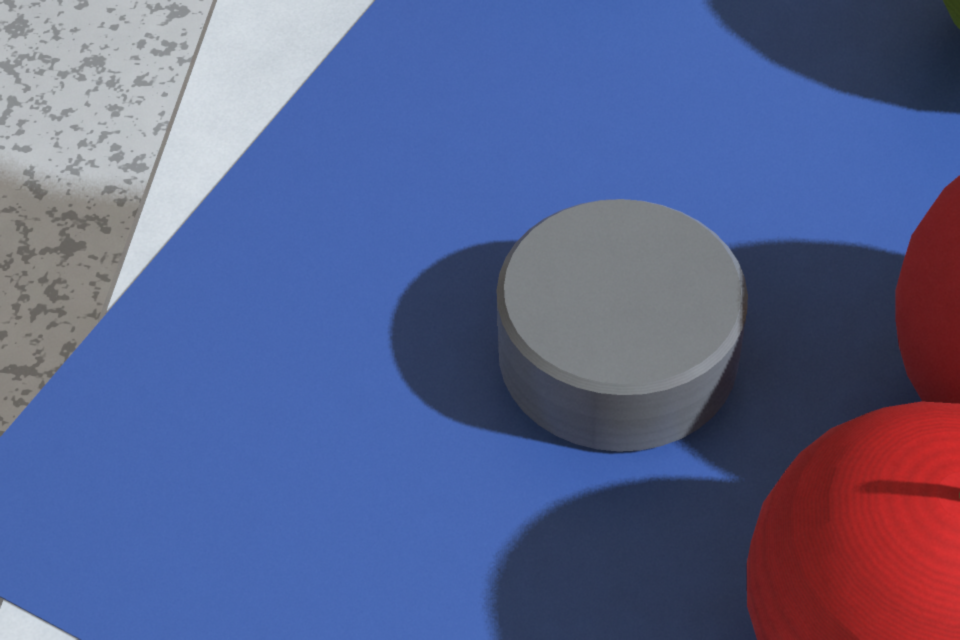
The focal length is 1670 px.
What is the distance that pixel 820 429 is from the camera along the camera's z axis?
33.4 cm

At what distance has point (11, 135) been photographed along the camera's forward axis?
1251 mm

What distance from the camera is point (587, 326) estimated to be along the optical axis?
1.062 ft

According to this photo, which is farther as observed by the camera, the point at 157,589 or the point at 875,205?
the point at 875,205

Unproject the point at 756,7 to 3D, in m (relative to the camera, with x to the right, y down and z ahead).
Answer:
(0.068, -0.077, 0.410)

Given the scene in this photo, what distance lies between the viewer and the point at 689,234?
33.7 cm

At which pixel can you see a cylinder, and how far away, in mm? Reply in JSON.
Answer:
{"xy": [620, 324], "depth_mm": 324}

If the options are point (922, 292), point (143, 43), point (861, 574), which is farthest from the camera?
point (143, 43)

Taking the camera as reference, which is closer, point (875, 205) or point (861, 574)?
point (861, 574)

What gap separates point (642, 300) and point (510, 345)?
0.027 meters

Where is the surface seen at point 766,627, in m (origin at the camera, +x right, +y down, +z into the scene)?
(0.047, 0.050, 0.272)

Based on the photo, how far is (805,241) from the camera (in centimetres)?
36.4

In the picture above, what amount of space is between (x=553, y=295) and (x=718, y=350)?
0.034 meters

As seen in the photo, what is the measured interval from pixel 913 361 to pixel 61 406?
16.9 cm

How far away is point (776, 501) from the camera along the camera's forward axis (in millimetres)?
277

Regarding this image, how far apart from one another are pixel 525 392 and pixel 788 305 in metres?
0.063

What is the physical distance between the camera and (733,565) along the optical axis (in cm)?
31.6

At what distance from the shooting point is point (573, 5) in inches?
16.25
